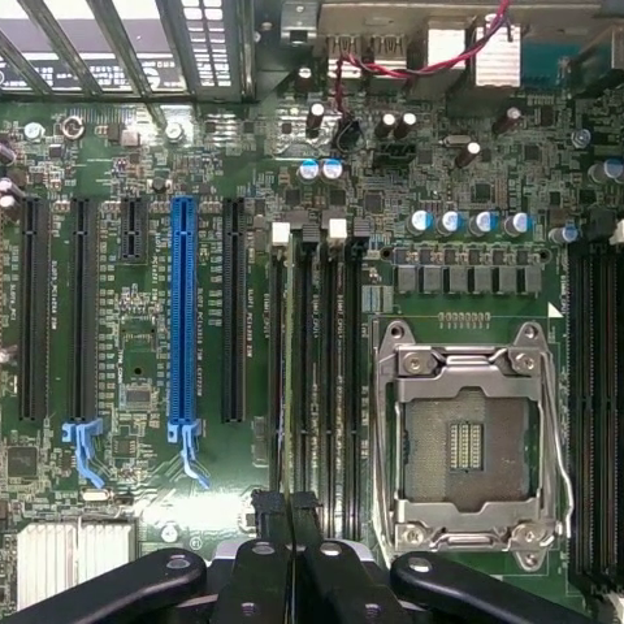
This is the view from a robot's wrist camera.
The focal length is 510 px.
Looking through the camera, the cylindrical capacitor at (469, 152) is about 203 millimetres away.
